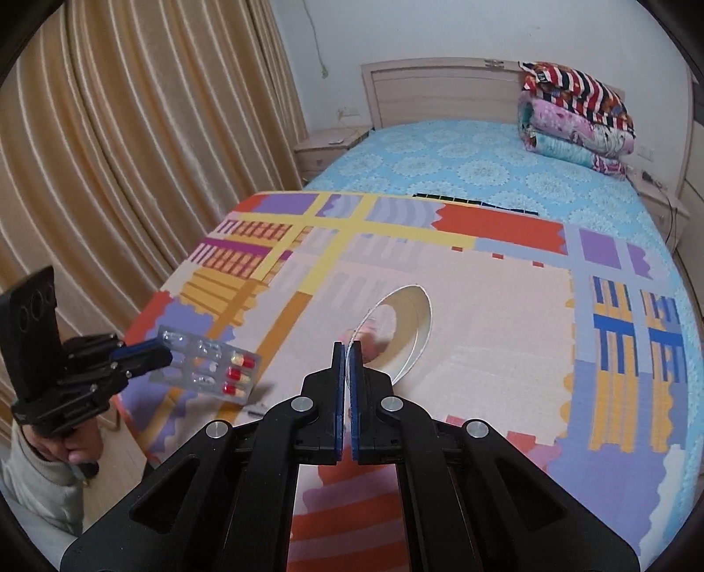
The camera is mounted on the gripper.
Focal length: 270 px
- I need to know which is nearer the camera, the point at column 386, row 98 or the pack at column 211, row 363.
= pack at column 211, row 363
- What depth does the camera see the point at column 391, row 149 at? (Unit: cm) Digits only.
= 128.8
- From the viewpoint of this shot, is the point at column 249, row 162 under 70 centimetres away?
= No
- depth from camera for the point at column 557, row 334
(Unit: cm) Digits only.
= 20.0
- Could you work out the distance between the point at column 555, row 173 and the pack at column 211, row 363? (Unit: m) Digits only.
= 1.330
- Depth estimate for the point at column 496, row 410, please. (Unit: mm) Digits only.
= 179
